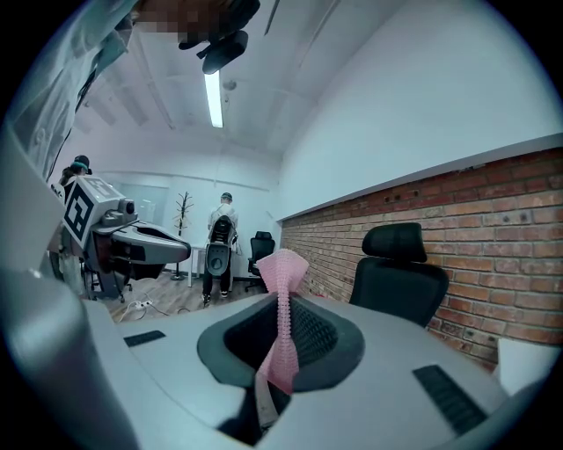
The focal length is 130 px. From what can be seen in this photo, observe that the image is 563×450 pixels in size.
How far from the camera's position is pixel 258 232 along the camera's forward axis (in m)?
2.888

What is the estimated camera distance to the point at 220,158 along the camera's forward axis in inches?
110.71

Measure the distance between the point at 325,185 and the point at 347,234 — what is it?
21.00 inches

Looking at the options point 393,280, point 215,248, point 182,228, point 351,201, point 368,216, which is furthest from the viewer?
point 182,228

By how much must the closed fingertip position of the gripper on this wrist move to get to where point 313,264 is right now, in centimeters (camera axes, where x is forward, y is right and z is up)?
(141.5, 36.9, -39.4)

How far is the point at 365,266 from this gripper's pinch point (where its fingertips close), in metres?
0.831

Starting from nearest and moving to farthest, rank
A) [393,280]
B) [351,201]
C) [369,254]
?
[393,280], [369,254], [351,201]

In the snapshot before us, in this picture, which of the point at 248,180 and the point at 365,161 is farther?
the point at 248,180

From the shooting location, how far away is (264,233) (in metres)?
2.942

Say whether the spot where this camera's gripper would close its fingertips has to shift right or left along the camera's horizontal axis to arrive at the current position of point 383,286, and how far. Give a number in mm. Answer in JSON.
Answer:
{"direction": "right", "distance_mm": 535}

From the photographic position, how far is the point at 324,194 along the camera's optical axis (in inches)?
49.87

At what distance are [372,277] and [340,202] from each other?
2.529ft

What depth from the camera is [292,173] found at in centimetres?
230.1

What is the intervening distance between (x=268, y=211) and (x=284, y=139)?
1.732 metres

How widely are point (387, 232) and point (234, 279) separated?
2.977 meters

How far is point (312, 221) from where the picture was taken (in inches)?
67.02

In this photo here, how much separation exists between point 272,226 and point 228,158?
1.961 metres

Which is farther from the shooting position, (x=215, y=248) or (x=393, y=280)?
(x=215, y=248)

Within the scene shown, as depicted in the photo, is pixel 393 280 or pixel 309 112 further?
pixel 309 112

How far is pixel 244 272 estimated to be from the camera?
2872mm

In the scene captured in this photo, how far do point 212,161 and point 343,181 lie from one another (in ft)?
9.935

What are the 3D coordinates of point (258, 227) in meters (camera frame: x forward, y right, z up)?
(2.998, -0.564, 0.000)

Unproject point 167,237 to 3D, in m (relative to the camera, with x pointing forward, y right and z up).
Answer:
(0.236, -0.251, -0.023)

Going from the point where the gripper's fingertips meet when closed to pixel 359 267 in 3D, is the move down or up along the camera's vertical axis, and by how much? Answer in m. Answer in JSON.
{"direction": "down", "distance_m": 0.208}

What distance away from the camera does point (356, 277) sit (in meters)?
0.763

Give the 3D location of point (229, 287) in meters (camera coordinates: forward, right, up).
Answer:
(2.073, -0.918, -1.037)

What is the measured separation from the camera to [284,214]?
2421 mm
